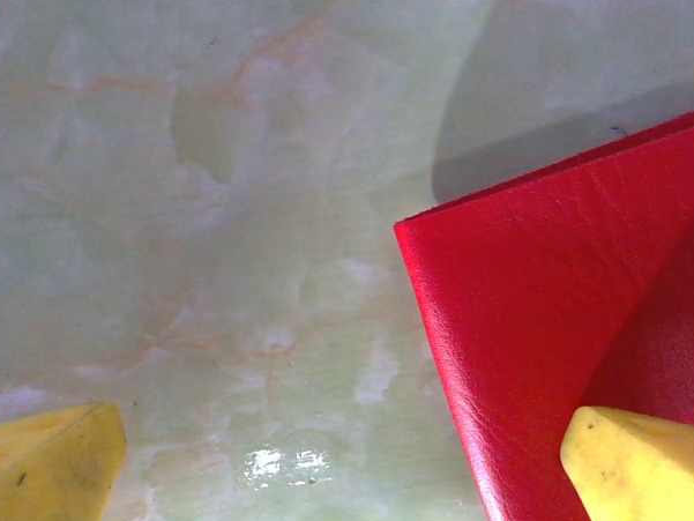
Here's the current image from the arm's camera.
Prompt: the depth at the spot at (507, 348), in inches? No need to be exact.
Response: 4

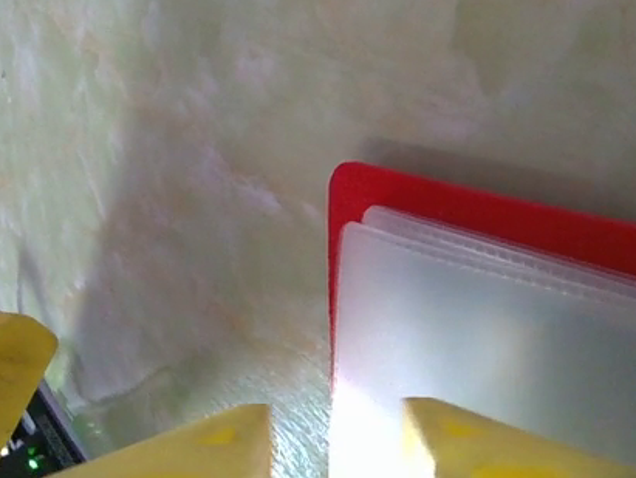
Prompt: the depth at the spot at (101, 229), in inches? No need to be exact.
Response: 9

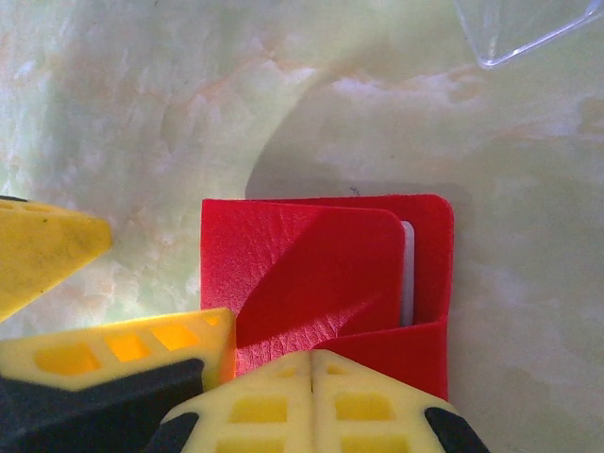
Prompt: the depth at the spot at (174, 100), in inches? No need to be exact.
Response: 6

